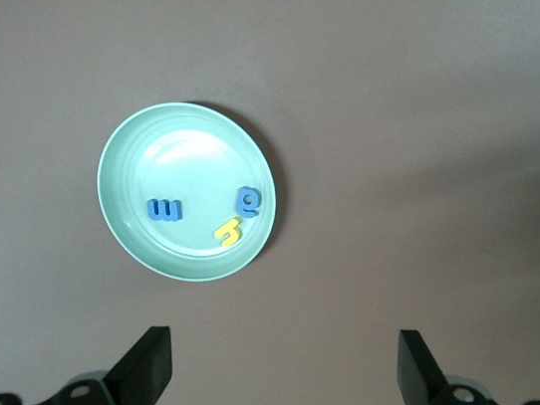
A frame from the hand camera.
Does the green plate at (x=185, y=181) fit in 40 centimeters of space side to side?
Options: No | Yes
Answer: Yes
